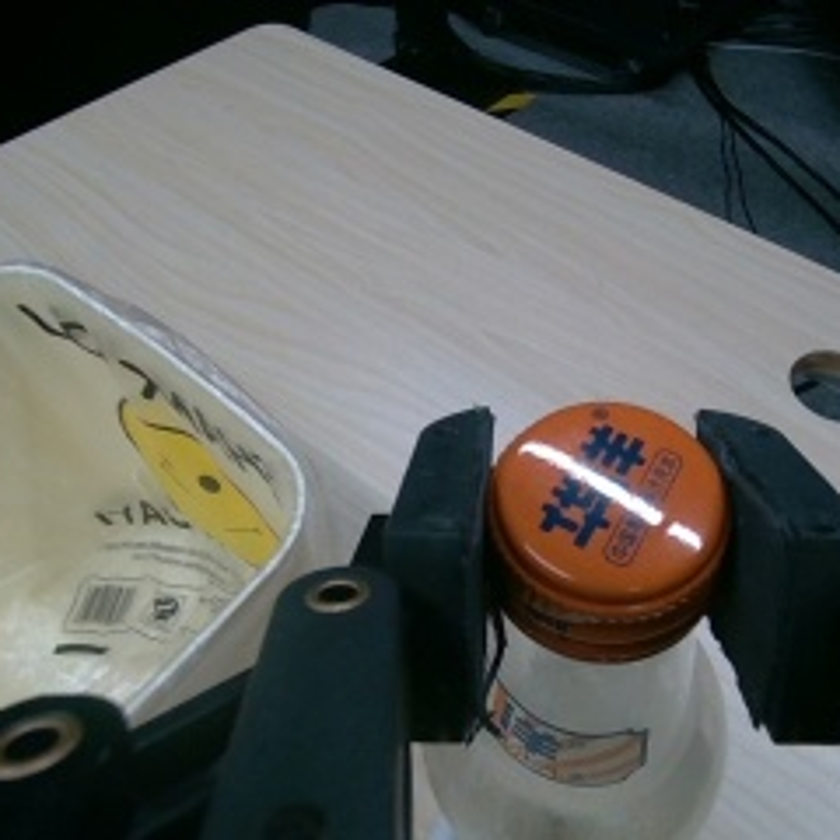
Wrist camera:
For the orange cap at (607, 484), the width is 1.0 inches.
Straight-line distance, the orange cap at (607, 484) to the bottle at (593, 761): 1.5 inches.
